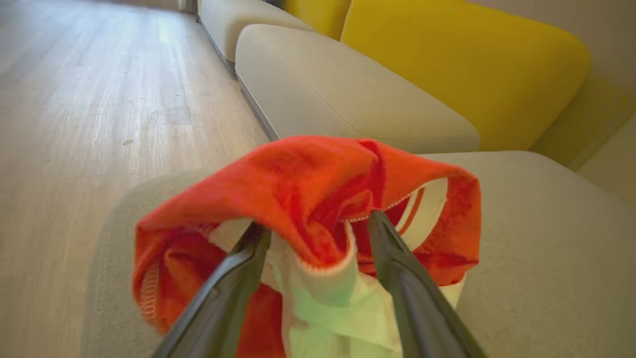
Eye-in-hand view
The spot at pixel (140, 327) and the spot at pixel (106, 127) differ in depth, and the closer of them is the spot at pixel (140, 327).
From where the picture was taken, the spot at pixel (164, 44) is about 1.731 m away.
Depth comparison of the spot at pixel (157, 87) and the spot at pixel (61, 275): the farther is the spot at pixel (157, 87).
